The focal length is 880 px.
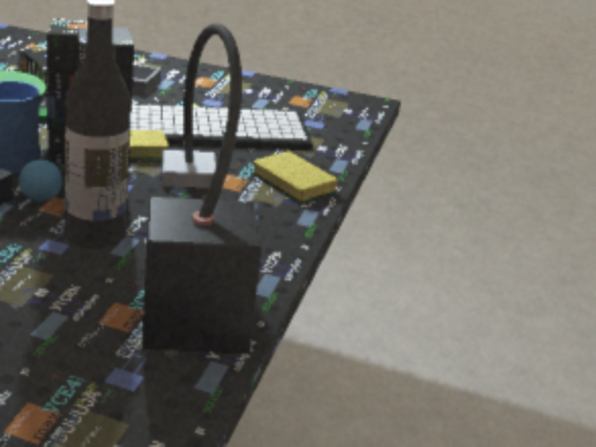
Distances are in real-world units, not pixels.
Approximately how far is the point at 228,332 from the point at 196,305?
4.7 centimetres

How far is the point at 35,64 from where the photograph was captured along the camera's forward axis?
150.0cm

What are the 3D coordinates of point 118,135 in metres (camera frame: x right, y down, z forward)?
(-0.207, -0.102, 1.004)

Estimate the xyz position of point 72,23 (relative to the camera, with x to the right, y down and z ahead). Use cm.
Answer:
(-31.8, -28.3, 120.2)

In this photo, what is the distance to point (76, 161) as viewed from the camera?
1009mm

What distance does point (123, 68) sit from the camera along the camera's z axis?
1.103m

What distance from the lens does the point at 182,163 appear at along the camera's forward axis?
1.244 metres

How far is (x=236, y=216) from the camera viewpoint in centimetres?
90.8

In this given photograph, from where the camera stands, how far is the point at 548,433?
2.020 m

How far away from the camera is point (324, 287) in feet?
7.892

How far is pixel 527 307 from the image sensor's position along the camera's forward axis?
2.454 m

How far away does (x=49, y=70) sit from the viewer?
1177 mm

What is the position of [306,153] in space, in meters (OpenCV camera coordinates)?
(0.012, -0.110, 1.387)
